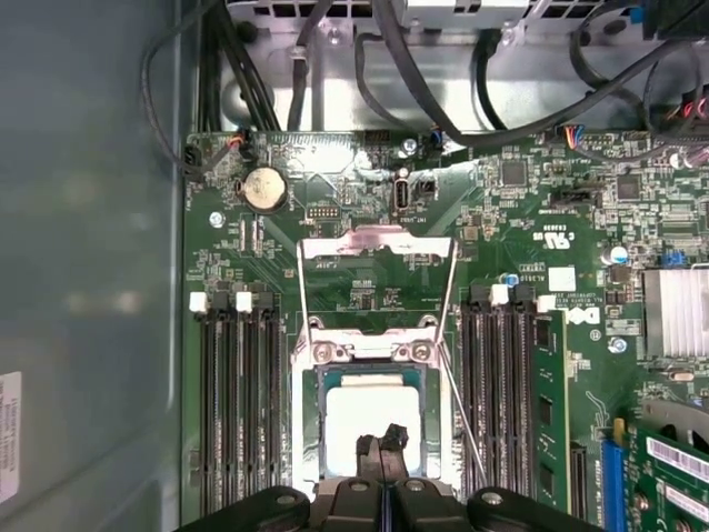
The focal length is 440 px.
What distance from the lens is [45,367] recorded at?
11.7 centimetres

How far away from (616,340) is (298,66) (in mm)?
214

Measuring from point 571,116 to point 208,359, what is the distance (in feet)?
0.684

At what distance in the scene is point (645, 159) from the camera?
22.2 centimetres

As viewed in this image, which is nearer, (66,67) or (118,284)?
(66,67)

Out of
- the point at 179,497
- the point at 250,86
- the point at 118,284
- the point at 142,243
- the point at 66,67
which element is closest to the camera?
the point at 66,67

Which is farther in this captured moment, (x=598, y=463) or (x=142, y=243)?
(x=598, y=463)

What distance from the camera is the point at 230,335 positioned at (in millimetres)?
207

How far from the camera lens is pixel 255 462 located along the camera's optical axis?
0.674 feet

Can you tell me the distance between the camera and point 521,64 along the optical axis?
0.783ft

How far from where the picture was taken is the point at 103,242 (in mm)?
149

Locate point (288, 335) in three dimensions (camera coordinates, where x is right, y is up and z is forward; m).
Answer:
(-0.032, -0.034, 0.212)

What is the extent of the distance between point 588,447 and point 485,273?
0.098 meters

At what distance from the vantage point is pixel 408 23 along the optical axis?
14.9 cm

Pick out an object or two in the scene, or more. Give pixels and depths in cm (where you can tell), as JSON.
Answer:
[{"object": "cpu", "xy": [366, 403], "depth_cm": 20.2}, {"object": "silver hold-down plate", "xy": [377, 248]}, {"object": "green motherboard", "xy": [532, 222], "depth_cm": 21.9}, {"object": "square metal-rimmed socket", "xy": [371, 353], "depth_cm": 20.7}]

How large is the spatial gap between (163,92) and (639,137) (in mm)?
232

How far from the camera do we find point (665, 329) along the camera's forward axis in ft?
0.674

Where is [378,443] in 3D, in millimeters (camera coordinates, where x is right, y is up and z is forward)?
(8, -61, 149)
